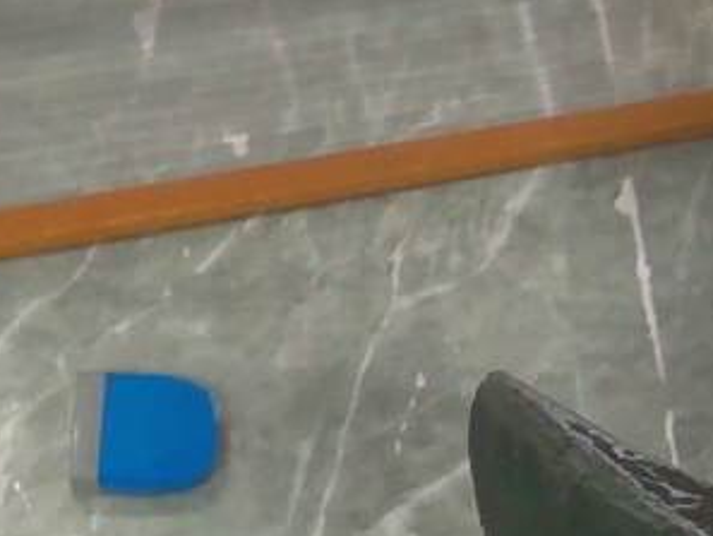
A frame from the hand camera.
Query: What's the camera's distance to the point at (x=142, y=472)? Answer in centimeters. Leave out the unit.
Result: 36.8
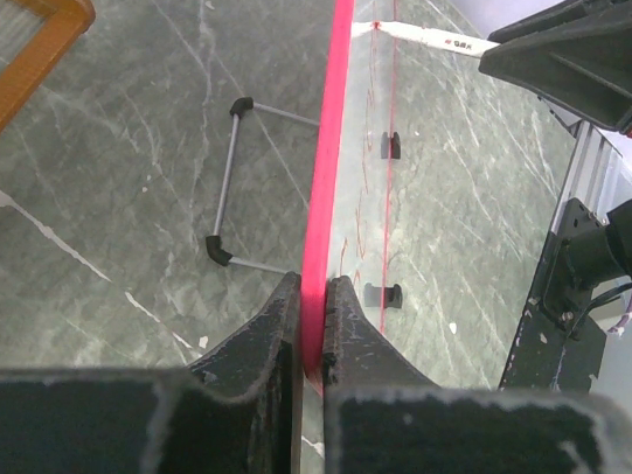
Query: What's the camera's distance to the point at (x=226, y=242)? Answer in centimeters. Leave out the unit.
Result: 39.5
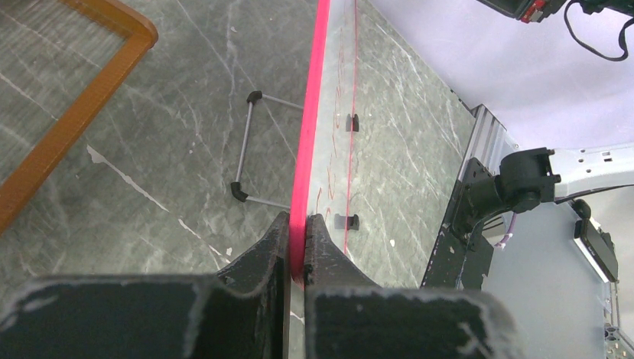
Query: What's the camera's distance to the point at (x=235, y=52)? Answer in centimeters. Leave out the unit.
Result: 45.4
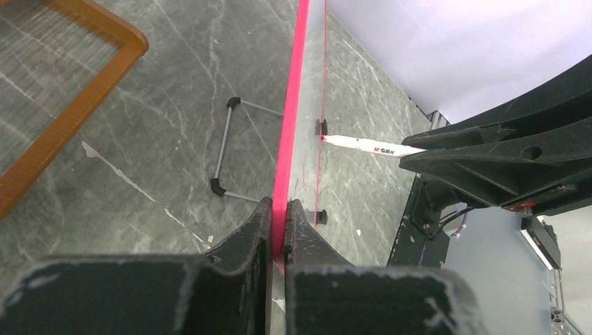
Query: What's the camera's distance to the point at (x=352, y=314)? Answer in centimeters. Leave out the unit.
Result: 3.1
